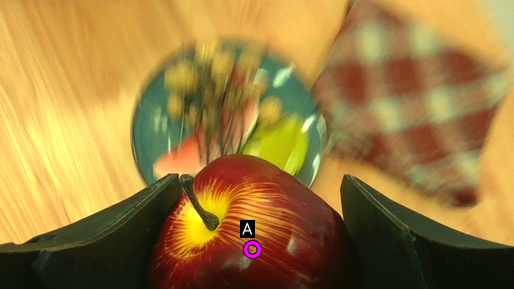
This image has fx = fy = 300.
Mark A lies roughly 5.9 centimeters from the fingertips.
